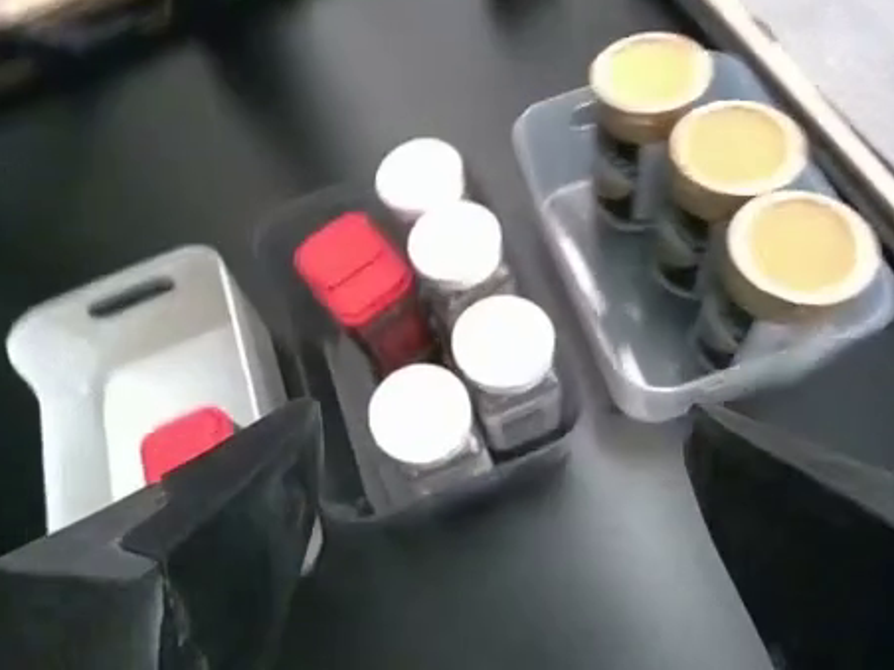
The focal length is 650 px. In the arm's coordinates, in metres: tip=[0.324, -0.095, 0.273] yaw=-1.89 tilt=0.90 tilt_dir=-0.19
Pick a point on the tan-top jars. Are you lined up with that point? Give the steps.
Tan-top jars: at (736, 155)
Spot straight below the gripper: (553, 615)
Offset right in the picture ≈ 0.108 m
Offset up in the picture ≈ 0.189 m
Picture right, in the arm's axes = (cos(yaw), sin(yaw)) = (cos(-1.89), sin(-1.89)) = (-0.314, -0.949)
Picture up, in the arm's axes = (-sin(yaw), cos(yaw)) = (0.949, -0.314)
Move = offset right * picture right + offset up * picture up = 0.108 * (-0.314, -0.949) + 0.189 * (0.949, -0.314) = (0.145, -0.162) m
Goal = tip + move = (0.324, -0.095) + (0.145, -0.162) = (0.469, -0.257) m
Length of the move = sqrt(0.145^2 + (-0.162)^2) = 0.217 m
Lined up (within 0.02 m)? 0.217 >= 0.02, so no
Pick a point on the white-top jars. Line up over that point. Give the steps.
White-top jars: at (459, 246)
Spot straight below the gripper: (553, 615)
Offset right in the picture ≈ -0.031 m
Offset up in the picture ≈ 0.156 m
Picture right, in the arm's axes = (cos(yaw), sin(yaw)) = (cos(-1.89), sin(-1.89)) = (-0.314, -0.949)
Picture up, in the arm's axes = (-sin(yaw), cos(yaw)) = (0.949, -0.314)
Move = offset right * picture right + offset up * picture up = -0.031 * (-0.314, -0.949) + 0.156 * (0.949, -0.314) = (0.158, -0.020) m
Goal = tip + move = (0.324, -0.095) + (0.158, -0.020) = (0.482, -0.115) m
Length of the move = sqrt(0.158^2 + (-0.020)^2) = 0.159 m
Lined up before moving (within 0.02 m)? 0.159 >= 0.02, so no
